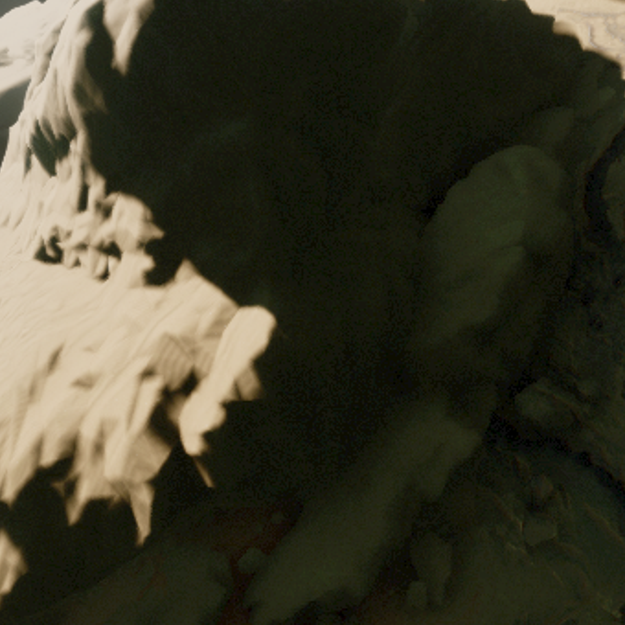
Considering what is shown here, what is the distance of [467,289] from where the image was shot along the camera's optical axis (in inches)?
513

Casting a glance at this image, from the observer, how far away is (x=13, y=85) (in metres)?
44.1

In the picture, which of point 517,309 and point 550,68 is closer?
point 517,309

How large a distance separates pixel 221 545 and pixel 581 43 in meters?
20.4

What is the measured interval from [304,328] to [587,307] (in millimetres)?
6676

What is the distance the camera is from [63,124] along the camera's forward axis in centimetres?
1344

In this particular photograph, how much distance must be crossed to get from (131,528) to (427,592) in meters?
5.29

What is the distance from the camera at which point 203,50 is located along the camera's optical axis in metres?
10.5

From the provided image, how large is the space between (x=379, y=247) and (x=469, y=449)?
494 centimetres

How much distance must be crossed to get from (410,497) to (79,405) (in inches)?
253

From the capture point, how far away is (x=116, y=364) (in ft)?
38.1

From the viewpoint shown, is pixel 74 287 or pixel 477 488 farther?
pixel 74 287

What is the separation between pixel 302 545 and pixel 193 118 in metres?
8.64

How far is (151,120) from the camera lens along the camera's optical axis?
1165cm

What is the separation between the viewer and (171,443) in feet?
35.8

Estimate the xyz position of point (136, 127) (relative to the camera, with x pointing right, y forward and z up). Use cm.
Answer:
(-352, 1185, 378)

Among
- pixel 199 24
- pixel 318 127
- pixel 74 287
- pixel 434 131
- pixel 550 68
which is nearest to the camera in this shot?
pixel 199 24

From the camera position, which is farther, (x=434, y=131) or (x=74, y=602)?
(x=434, y=131)

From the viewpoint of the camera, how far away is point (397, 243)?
13.9m

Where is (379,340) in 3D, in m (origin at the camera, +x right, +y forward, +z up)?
(1.43, 12.34, -0.53)

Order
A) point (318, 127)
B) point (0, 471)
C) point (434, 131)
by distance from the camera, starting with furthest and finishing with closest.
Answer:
point (434, 131) > point (318, 127) > point (0, 471)

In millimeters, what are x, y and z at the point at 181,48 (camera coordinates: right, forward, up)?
(-2430, 10602, 4923)

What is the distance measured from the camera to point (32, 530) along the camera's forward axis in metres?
11.6
